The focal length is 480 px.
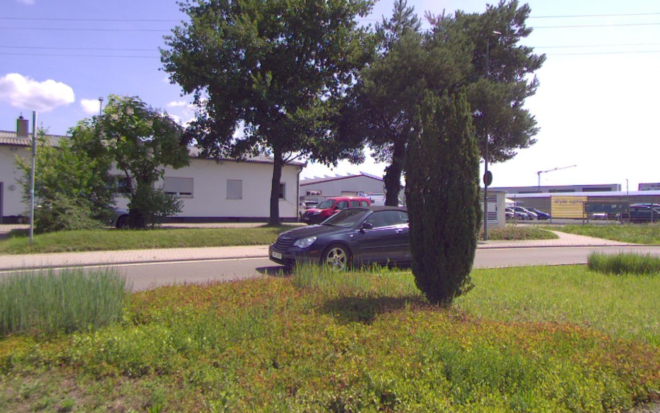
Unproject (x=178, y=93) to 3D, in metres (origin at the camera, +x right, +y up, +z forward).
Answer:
(-7.06, 5.09, 22.29)

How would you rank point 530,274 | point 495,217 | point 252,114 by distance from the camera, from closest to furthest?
1. point 530,274
2. point 252,114
3. point 495,217

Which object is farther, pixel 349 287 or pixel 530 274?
pixel 530 274

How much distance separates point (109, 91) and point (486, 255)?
1458cm

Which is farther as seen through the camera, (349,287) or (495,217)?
(495,217)

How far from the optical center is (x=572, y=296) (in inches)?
298

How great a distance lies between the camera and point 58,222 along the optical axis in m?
16.1

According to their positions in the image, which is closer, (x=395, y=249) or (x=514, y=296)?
(x=514, y=296)

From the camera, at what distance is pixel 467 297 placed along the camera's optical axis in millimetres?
7763

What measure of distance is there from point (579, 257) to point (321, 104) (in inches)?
517

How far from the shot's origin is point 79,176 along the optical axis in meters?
16.7

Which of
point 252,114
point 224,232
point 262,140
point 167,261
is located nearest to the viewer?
point 167,261

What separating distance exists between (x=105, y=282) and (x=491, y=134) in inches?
737

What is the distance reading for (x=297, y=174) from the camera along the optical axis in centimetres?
3562

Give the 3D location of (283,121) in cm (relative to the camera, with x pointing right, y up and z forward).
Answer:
(-193, 338, 1977)

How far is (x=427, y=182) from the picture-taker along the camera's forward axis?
6.34m

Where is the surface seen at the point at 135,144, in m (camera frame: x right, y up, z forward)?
(-7.52, 2.31, 18.35)

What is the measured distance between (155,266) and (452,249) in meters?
6.99

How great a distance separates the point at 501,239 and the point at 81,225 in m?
15.5

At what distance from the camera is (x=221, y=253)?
12.8 metres

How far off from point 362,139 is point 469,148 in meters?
14.1

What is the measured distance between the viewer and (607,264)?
36.7 feet

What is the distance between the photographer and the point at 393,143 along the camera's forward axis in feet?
68.4
